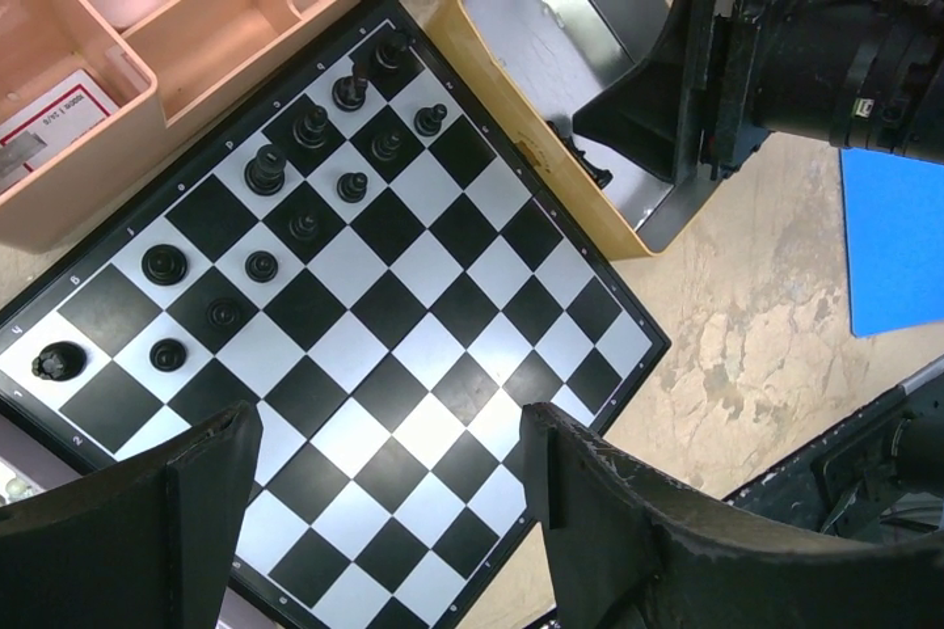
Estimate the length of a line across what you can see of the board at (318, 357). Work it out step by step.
Actual size ≈ 27.9 cm
Edge pixels: (162, 175), (499, 567)
Size in pixels = √((499 - 162)² + (567 - 175)²) = 517 px
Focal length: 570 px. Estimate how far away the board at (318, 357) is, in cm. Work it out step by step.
Depth = focal length × actual size / size in pixels = 570 × 27.9 / 517 = 30.8 cm
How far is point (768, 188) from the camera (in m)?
0.430
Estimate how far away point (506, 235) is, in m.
0.330
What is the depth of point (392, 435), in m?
0.307
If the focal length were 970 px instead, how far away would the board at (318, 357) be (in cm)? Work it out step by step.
Depth = focal length × actual size / size in pixels = 970 × 27.9 / 517 = 52.3 cm
